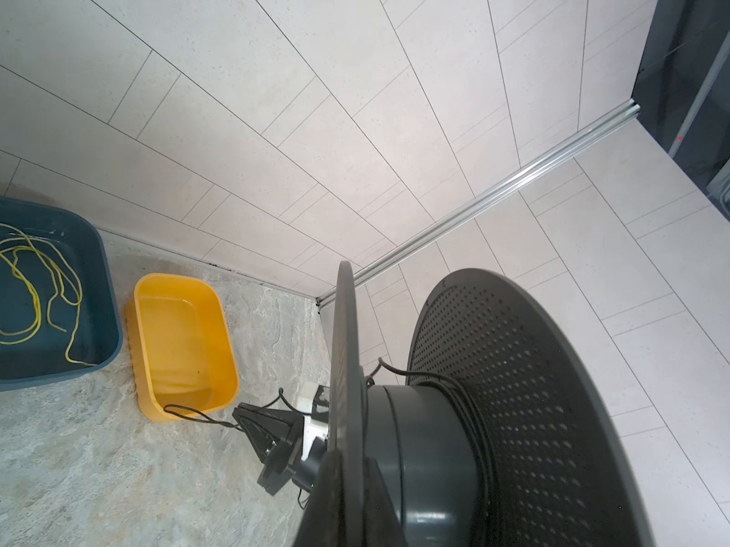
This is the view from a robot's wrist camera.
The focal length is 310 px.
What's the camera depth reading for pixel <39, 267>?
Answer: 423 millimeters.
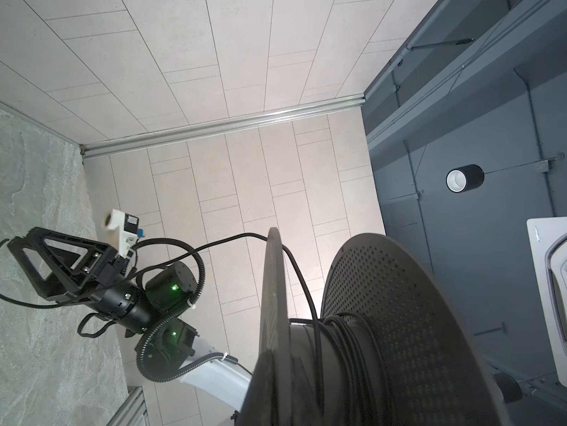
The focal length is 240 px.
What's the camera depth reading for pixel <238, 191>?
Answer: 833 millimeters.
